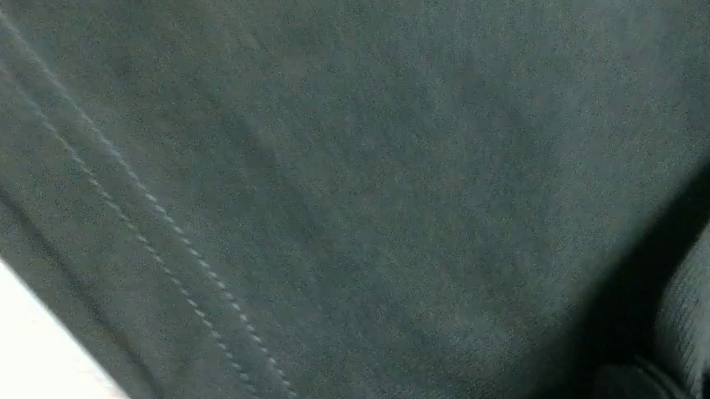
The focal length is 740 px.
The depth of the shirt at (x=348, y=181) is 0.144 meters.
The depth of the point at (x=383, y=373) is 0.146 meters.
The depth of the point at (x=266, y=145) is 0.144 meters.
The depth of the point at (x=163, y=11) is 0.142 meters.
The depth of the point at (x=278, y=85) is 0.143 meters.
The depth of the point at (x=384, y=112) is 0.143 meters.
